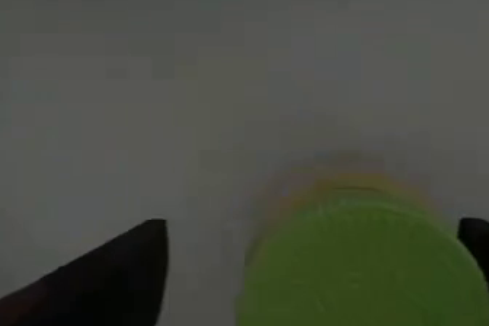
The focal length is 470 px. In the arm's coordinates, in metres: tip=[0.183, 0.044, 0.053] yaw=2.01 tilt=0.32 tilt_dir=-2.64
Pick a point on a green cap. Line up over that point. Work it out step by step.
Green cap: pixel (367, 309)
Going straight down, the gripper lands at: (315, 242)
Offset right in the picture ~ 0.006 m
Offset up in the picture ~ -0.004 m
Picture right, in the arm's axes = (cos(yaw), sin(yaw)) = (cos(2.01), sin(2.01)) = (-0.425, 0.905)
Picture up, in the arm's axes = (-sin(yaw), cos(yaw)) = (-0.905, -0.425)
Move = offset right * picture right + offset up * picture up = 0.006 * (-0.425, 0.905) + (-0.004) * (-0.905, -0.425) = (0.001, 0.007) m
Target = tip + move = (0.183, 0.044) + (0.001, 0.007) = (0.184, 0.051) m
Distance to move = sqrt(0.001**2 + 0.007**2) = 0.007 m
Lined up already (within 0.02 m)? 0.007 < 0.02, so yes
